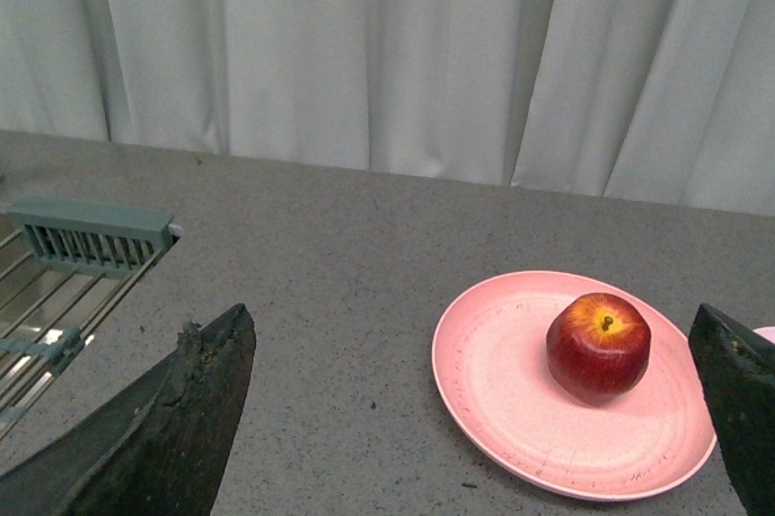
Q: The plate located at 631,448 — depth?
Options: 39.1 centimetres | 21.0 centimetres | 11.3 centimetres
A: 39.1 centimetres
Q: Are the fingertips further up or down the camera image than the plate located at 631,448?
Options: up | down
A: up
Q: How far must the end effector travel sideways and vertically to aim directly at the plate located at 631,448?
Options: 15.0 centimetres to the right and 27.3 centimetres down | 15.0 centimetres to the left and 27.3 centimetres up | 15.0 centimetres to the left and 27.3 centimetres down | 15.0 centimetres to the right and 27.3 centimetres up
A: 15.0 centimetres to the right and 27.3 centimetres down
